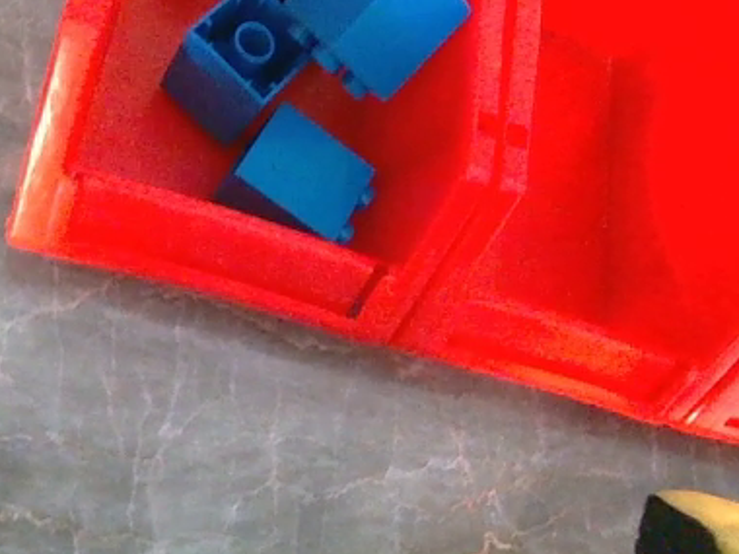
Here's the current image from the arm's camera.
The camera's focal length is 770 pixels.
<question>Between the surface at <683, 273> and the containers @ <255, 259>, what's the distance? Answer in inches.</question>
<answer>Around 6.7 in, point to point.</answer>
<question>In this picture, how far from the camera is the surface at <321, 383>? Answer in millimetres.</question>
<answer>It's 265 mm away.</answer>
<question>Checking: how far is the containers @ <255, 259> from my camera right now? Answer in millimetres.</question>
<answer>The camera is 221 mm from the containers @ <255, 259>.</answer>
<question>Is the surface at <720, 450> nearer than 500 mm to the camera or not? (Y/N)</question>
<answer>Y</answer>
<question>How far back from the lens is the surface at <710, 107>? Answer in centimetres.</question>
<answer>Its depth is about 31.1 cm.</answer>
